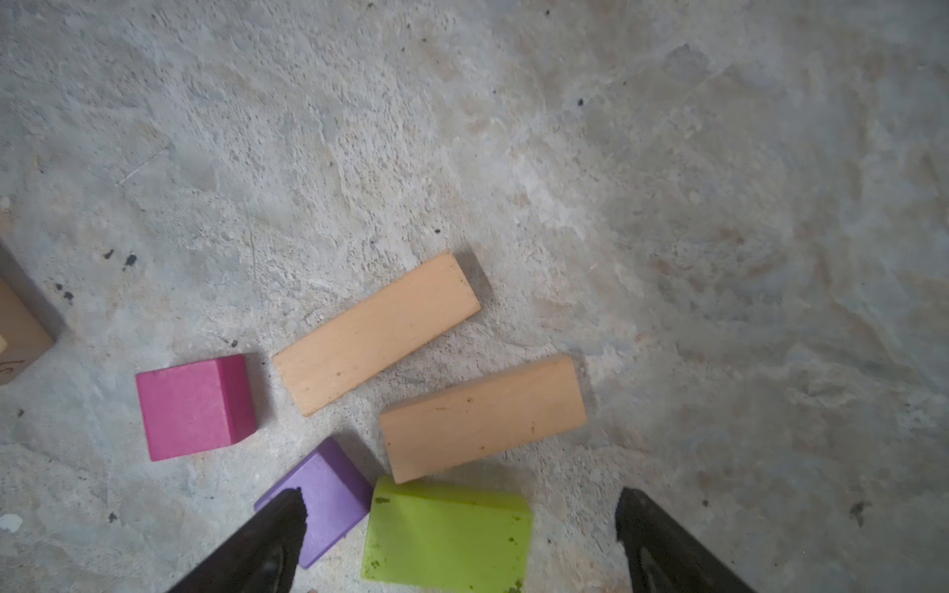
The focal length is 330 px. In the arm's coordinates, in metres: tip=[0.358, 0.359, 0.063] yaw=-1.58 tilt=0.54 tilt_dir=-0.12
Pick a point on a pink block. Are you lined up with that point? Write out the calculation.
Pink block: pixel (195, 398)
Spot straight below the gripper: (450, 468)
Error right in the picture ≈ -0.091 m
Error up in the picture ≈ 0.025 m
Picture right, in the arm's axes = (cos(yaw), sin(yaw)) = (cos(-1.58), sin(-1.58)) = (-0.009, -1.000)
Picture up, in the arm's axes = (-sin(yaw), cos(yaw)) = (1.000, -0.009)
Move = error right * picture right + error up * picture up = -0.091 * (-0.009, -1.000) + 0.025 * (1.000, -0.009) = (0.026, 0.091) m
New position = tip + move = (0.358, 0.359) + (0.026, 0.091) = (0.384, 0.450) m
Length of the move = sqrt(0.026^2 + 0.091^2) = 0.095 m
Lined up (within 0.02 m)? 0.095 >= 0.02, so no
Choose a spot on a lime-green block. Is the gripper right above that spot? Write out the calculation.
Lime-green block: pixel (450, 536)
Spot straight below the gripper: (450, 468)
Error right in the picture ≈ 0.000 m
Error up in the picture ≈ -0.023 m
Picture right, in the arm's axes = (cos(yaw), sin(yaw)) = (cos(-1.58), sin(-1.58)) = (-0.009, -1.000)
Picture up, in the arm's axes = (-sin(yaw), cos(yaw)) = (1.000, -0.009)
Move = error right * picture right + error up * picture up = 0.000 * (-0.009, -1.000) + (-0.023) * (1.000, -0.009) = (-0.023, 0.000) m
New position = tip + move = (0.358, 0.359) + (-0.023, 0.000) = (0.335, 0.359) m
Length of the move = sqrt((-0.023)^2 + 0.000^2) = 0.023 m
Lined up (within 0.02 m)? 0.023 >= 0.02, so no
